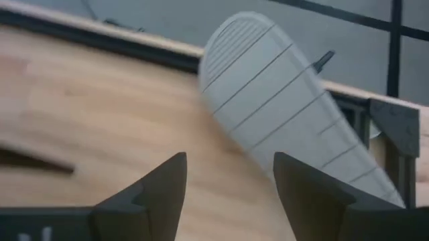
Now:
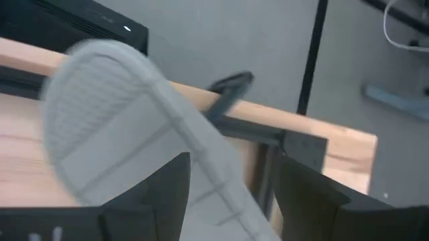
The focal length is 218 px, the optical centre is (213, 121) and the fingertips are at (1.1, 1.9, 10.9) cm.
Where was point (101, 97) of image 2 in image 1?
[240, 41]
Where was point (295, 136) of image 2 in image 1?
[380, 104]
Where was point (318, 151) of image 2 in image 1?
[410, 120]
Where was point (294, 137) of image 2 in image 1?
[379, 104]
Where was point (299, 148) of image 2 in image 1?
[386, 115]
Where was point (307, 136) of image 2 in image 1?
[394, 106]
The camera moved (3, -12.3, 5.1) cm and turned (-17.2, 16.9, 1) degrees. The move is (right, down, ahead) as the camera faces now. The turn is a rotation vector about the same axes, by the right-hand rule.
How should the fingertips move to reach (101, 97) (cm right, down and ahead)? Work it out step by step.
Match in image 1: (240, 41)
Lens distortion: small
Corrected for the turn = (240, 41) rotated by (17.2, -16.9, -1) degrees = (171, -47)
Parallax in y = -47 - 97 = -144 px
Pixels from centre = -47 - 121 = -168 px
Depth = (focal length * move down - pixels from centre * move ahead) / parallax = (218 * (-12.3) - (-168) * 5.1) / (-144) = (-2681.4 - (-856.8)) / (-144) = -1824.6 / (-144) = 12.7 cm
Right of the camera = (x - centre x) * depth / focal length = (101 - 213) * 12.7 / 218 = -6.5 cm
Down from the camera = (y - centre y) * depth / focal length = (97 - 121) * 12.7 / 218 = -1.4 cm
From the fingertips = (right, down, depth) - fingertips = (-6.5, -1.4, 12.7) - (1.1, 1.9, 10.9) = (-7.6, -3.3, 1.8) cm
Between the fingers? no
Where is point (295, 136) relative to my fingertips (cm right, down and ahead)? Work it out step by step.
Match in image 1: (380, 104)
Lens distortion: small
Corrected for the turn = (380, 104) rotated by (17.2, -16.9, -1) degrees = (301, 40)
Parallax in y = 40 - 136 = -96 px
Pixels from centre = 40 - 121 = -81 px
Depth = (focal length * move down - pixels from centre * move ahead) / parallax = (218 * (-12.3) - (-81) * 5.1) / (-96) = (-2681.4 - (-413.1)) / (-96) = -2268.3 / (-96) = 23.6 cm
Right of the camera = (x - centre x) * depth / focal length = (295 - 213) * 23.6 / 218 = 8.9 cm
Down from the camera = (y - centre y) * depth / focal length = (136 - 121) * 23.6 / 218 = 1.6 cm
From the fingertips = (right, down, depth) - fingertips = (8.9, 1.6, 23.6) - (1.1, 1.9, 10.9) = (7.8, -0.3, 12.7) cm
Between the fingers? no
